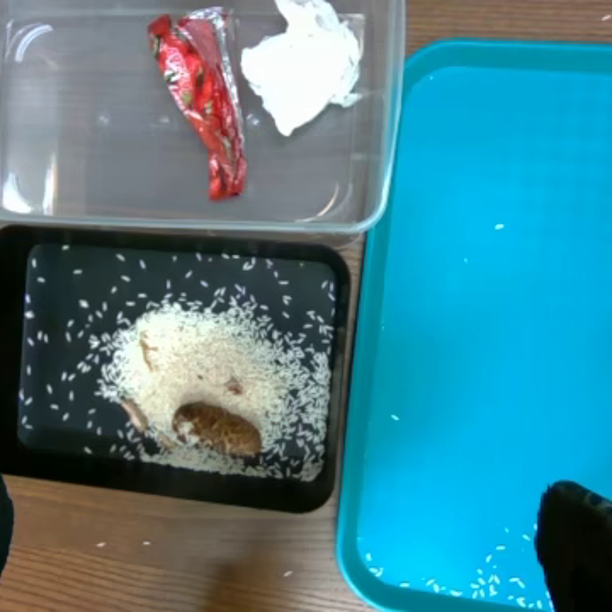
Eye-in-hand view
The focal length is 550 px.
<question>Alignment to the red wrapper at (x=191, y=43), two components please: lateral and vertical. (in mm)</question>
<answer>61mm to the left; 68mm up</answer>
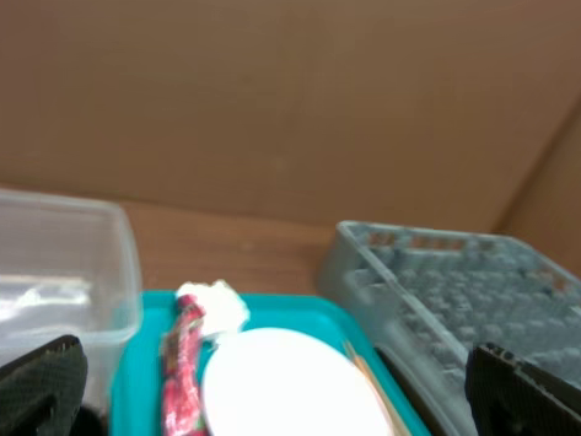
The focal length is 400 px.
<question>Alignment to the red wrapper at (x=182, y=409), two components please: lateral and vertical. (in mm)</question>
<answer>79mm to the left; 221mm down</answer>
